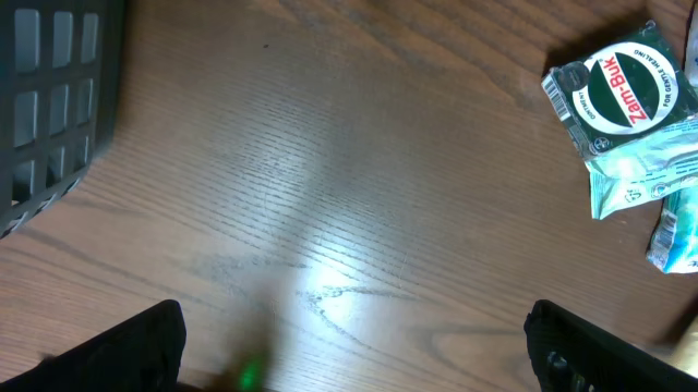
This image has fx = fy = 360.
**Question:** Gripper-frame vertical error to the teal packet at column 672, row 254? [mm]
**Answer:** 83 mm down

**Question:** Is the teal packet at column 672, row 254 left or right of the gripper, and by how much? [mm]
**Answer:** 242 mm to the right

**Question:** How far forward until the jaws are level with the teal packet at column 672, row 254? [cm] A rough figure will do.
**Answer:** 15 cm

